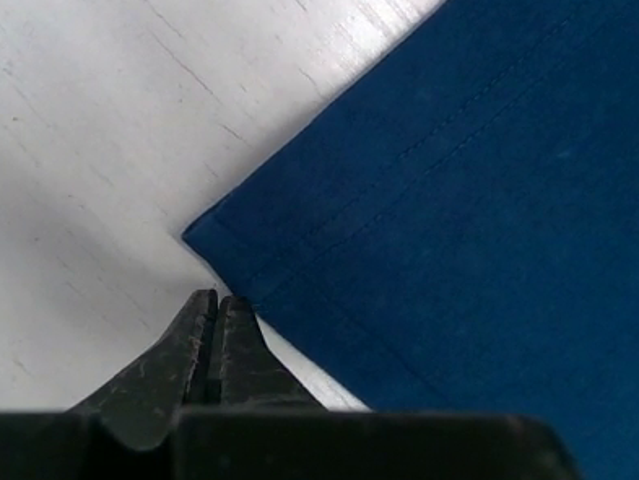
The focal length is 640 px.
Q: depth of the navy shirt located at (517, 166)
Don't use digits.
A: fourteen centimetres
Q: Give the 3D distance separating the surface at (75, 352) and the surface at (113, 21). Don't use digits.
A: eight centimetres
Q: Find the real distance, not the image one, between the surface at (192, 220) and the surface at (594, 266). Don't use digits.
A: nine centimetres
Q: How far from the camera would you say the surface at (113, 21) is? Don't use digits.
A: thirteen centimetres
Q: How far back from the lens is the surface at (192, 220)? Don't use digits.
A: fifteen centimetres
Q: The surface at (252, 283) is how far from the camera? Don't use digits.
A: fifteen centimetres
